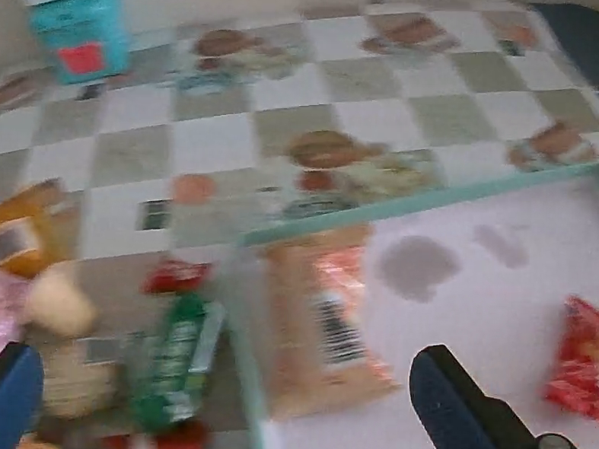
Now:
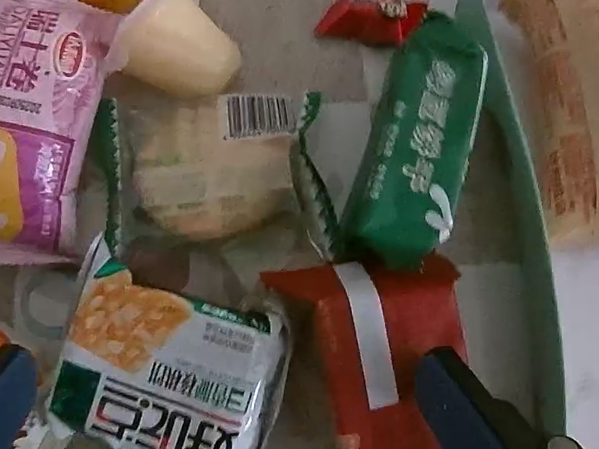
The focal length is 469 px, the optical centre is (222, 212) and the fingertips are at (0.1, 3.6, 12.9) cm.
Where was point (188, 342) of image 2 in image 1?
out of view
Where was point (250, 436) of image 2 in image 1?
out of view
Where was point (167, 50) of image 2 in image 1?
[50, 313]
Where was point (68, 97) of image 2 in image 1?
out of view
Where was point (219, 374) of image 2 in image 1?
out of view
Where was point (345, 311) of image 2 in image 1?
out of view
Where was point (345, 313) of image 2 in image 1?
out of view
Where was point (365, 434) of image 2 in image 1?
out of view
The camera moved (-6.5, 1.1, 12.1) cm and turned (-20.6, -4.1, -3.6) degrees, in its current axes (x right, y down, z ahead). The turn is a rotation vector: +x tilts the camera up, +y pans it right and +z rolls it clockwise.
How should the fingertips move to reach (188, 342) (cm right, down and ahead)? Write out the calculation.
Same point in image 1: out of view, so can't triangulate
Estimated depth: about 12.3 cm
Right of the camera = (x - centre x) * depth / focal length = (188 - 222) * 12.3 / 469 = -0.9 cm
Down from the camera = (y - centre y) * depth / focal length = (342 - 212) * 12.3 / 469 = 3.4 cm
From the fingertips = (right, down, depth) - fingertips = (-0.9, 3.4, 12.3) - (0.1, 3.6, 12.9) = (-1.0, -0.2, -0.6) cm
Would the fingertips close on that exact spot? yes
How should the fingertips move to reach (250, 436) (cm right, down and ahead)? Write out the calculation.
Same point in image 1: out of view, so can't triangulate
Estimated depth: about 11.8 cm
Right of the camera: about 0.8 cm
Down from the camera: about 6.1 cm
From the fingertips = (right, down, depth) - fingertips = (0.8, 6.1, 11.8) - (0.1, 3.6, 12.9) = (0.7, 2.5, -1.1) cm
Would the fingertips close on that exact spot? no
